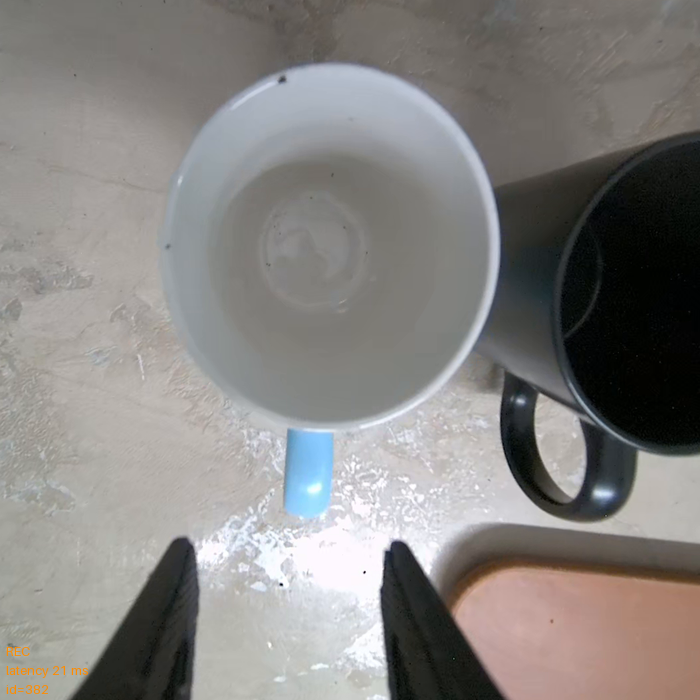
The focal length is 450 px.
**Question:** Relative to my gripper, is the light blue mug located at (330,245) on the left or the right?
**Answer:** right

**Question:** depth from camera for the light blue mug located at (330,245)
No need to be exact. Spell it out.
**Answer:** twenty centimetres

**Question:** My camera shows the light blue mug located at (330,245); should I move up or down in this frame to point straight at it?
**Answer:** up

